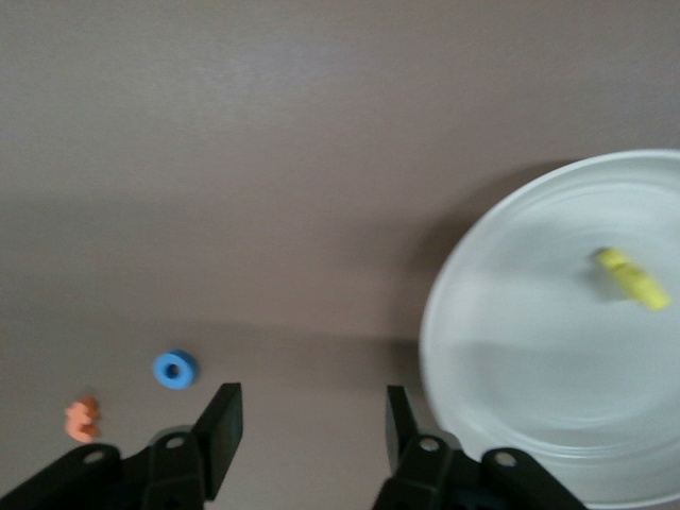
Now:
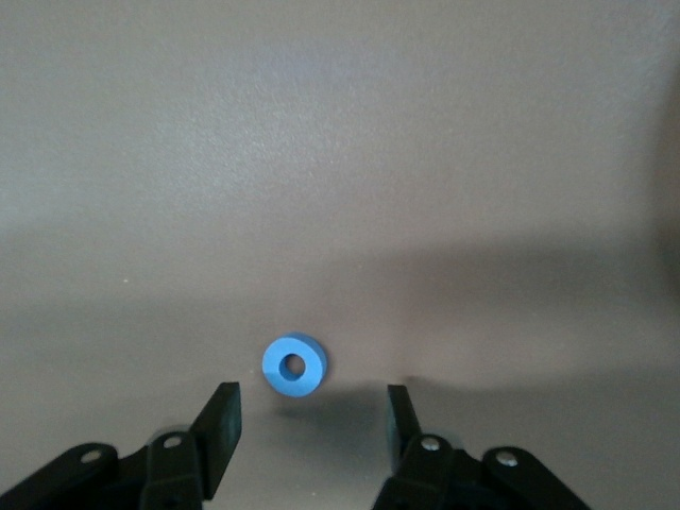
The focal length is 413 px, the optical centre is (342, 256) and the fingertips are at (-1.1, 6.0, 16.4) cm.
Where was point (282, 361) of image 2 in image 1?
[166, 366]
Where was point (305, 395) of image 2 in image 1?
[183, 388]
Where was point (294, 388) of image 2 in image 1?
[173, 384]
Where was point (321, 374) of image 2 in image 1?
[192, 375]
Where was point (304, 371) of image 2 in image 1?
[180, 374]
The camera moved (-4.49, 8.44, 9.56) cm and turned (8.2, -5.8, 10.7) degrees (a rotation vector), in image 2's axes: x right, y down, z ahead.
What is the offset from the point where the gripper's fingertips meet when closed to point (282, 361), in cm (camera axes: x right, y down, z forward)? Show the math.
Match in image 1: (166, 366)
Lens distortion: small
With the camera's turn undone = (166, 366) rotated by (-8.2, 5.8, -10.7) degrees = (234, 455)
Disparity in y = 455 - 361 = 94 px
Pixels from centre = 455 - 256 = 199 px
Depth = (focal length · move down - pixels from centre · move ahead) / disparity = (413 · 8.44 - 199 · 9.56) / 94 = (3485.72 - 1902.44) / 94 = 1583.28 / 94 = 16.8 cm
Right of the camera = (x - centre x) · depth / focal length = (282 - 342) · 16.8 / 413 = -2.4 cm
Down from the camera = (y - centre y) · depth / focal length = (361 - 256) · 16.8 / 413 = 4.3 cm
From the fingertips = (right, down, depth) - fingertips = (-2.4, 4.3, 16.8) - (-1.1, 6.0, 16.4) = (-1.3, -1.7, 0.4) cm
Between the fingers? maybe
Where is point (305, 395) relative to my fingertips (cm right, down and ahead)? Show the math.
Match in image 1: (183, 388)
Lens distortion: small
With the camera's turn undone = (183, 388) rotated by (-8.2, 5.8, -10.7) degrees = (254, 476)
Disparity in y = 476 - 395 = 81 px
Pixels from centre = 476 - 256 = 220 px
Depth = (focal length · move down - pixels from centre · move ahead) / disparity = (413 · 8.44 - 220 · 9.56) / 81 = (3485.72 - 2103.2) / 81 = 1382.52 / 81 = 17.1 cm
Right of the camera = (x - centre x) · depth / focal length = (305 - 342) · 17.1 / 413 = -1.5 cm
Down from the camera = (y - centre y) · depth / focal length = (395 - 256) · 17.1 / 413 = 5.8 cm
From the fingertips = (right, down, depth) - fingertips = (-1.5, 5.8, 17.1) - (-1.1, 6.0, 16.4) = (-0.4, -0.2, 0.7) cm
Between the fingers? maybe
